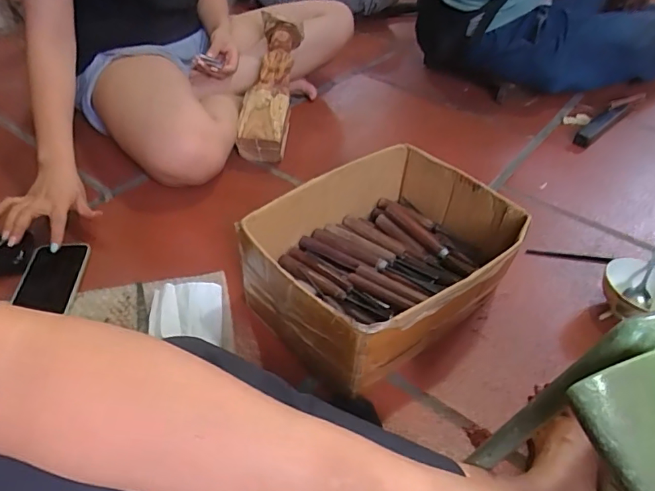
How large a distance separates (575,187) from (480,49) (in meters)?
0.391

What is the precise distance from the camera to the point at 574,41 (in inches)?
43.15

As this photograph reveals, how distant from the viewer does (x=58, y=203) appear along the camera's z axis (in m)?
0.742

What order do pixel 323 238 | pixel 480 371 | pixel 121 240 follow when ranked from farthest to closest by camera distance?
pixel 121 240 → pixel 323 238 → pixel 480 371

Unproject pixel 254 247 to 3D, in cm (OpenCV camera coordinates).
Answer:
(-8.7, 0.3, 57.8)

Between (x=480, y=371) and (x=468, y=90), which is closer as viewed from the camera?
(x=480, y=371)

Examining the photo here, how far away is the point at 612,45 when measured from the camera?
1.071m

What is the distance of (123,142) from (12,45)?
0.679 metres

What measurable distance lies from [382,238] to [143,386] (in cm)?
50.7

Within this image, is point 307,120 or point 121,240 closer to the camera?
point 121,240

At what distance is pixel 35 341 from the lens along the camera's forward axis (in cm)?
23.3

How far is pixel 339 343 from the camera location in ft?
1.681

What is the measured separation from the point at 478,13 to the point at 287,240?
2.362 feet

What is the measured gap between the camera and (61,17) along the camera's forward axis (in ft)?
2.594

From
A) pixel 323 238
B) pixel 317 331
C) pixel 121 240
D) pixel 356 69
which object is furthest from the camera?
pixel 356 69

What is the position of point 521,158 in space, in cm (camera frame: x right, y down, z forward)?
(40.2, -18.1, 101.0)

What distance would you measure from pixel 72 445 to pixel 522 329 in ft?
1.993

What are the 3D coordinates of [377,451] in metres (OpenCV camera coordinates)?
(0.023, 0.096, 0.226)

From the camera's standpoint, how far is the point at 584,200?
2.992 feet

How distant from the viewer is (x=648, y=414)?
31.5 centimetres

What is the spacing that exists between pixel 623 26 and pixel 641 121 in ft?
0.692

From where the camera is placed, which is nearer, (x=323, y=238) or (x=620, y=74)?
(x=323, y=238)

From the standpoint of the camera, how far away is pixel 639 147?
1.036 m
